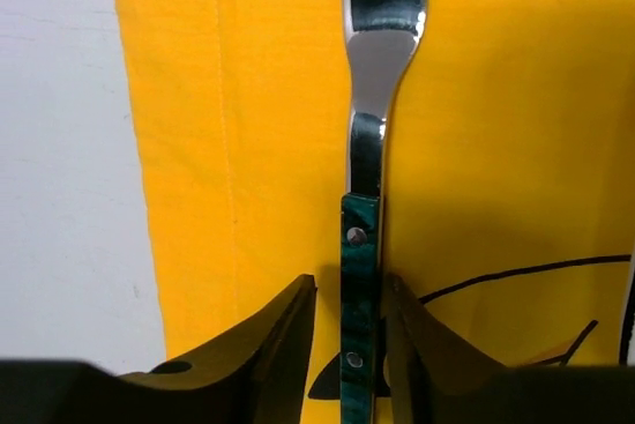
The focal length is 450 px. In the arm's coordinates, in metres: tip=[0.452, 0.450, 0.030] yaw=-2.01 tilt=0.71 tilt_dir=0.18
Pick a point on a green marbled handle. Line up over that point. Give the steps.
Green marbled handle: pixel (360, 210)
Where the gripper would land: (350, 285)
Offset right in the picture ≈ 0.007 m
Offset up in the picture ≈ 0.028 m
Picture right, in the arm's axes = (cos(yaw), sin(yaw)) = (cos(-2.01), sin(-2.01)) = (-0.425, -0.905)
Picture up, in the arm's axes = (-sin(yaw), cos(yaw)) = (0.905, -0.425)
Move = offset right · picture right + offset up · picture up = 0.007 · (-0.425, -0.905) + 0.028 · (0.905, -0.425) = (0.022, -0.018) m
Goal = tip + move = (0.452, 0.450) + (0.022, -0.018) = (0.474, 0.432) m
Length of the move = √(0.022² + (-0.018)²) = 0.028 m
Lined up to begin with (within 0.02 m)? 0.028 ≥ 0.02, so no
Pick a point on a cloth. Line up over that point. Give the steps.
Cloth: pixel (537, 96)
Where the gripper would land: (350, 285)
Offset right in the picture ≈ 0.051 m
Offset up in the picture ≈ 0.061 m
Picture right, in the arm's axes = (cos(yaw), sin(yaw)) = (cos(-2.01), sin(-2.01)) = (-0.425, -0.905)
Picture up, in the arm's axes = (-sin(yaw), cos(yaw)) = (0.905, -0.425)
Move = offset right · picture right + offset up · picture up = 0.051 · (-0.425, -0.905) + 0.061 · (0.905, -0.425) = (0.034, -0.072) m
Goal = tip + move = (0.452, 0.450) + (0.034, -0.072) = (0.486, 0.378) m
Length of the move = √(0.034² + (-0.072)²) = 0.080 m
Lined up to begin with (within 0.02 m)? 0.080 ≥ 0.02, so no
